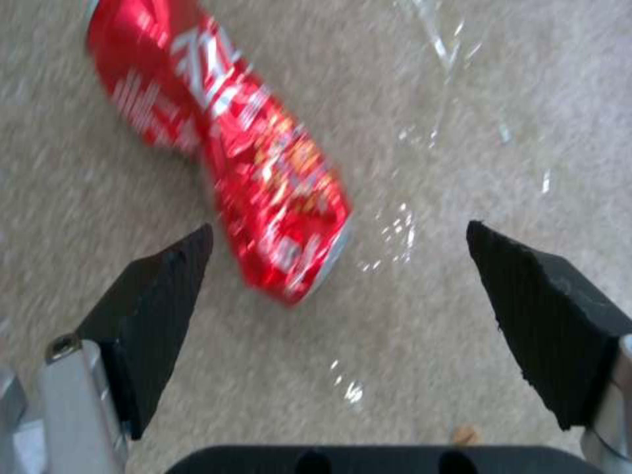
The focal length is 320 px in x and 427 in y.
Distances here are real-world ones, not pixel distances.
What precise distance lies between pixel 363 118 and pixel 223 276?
12.8 centimetres

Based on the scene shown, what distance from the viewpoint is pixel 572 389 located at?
8.1 cm

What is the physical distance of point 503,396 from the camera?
295 millimetres

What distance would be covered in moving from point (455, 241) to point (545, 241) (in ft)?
0.443

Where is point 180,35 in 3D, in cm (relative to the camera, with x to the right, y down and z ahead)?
(-5.8, -6.4, 13.5)

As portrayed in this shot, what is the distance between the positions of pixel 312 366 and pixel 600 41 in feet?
1.447

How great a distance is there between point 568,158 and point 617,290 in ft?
0.486

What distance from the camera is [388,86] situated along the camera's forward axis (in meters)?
0.242

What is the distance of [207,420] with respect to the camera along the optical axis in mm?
177

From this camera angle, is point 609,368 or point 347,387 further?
point 347,387

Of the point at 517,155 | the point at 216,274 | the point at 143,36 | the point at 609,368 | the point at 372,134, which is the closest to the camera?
the point at 609,368

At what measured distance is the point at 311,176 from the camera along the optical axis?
159 millimetres

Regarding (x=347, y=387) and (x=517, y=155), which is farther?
(x=517, y=155)

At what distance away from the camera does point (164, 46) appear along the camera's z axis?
13.3cm

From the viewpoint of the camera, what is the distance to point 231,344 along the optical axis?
184 mm

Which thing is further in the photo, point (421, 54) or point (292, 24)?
point (421, 54)

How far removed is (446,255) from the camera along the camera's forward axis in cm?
26.7

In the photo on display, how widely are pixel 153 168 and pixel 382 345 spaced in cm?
17.3

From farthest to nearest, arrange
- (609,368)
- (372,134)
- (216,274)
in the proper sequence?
(372,134) > (216,274) > (609,368)

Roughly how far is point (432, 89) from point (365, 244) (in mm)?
119

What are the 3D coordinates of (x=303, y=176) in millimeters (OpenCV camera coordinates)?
(-6, -23, 157)

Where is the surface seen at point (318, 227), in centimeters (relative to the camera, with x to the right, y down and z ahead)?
(0.1, -0.4, 15.7)

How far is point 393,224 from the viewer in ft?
0.792
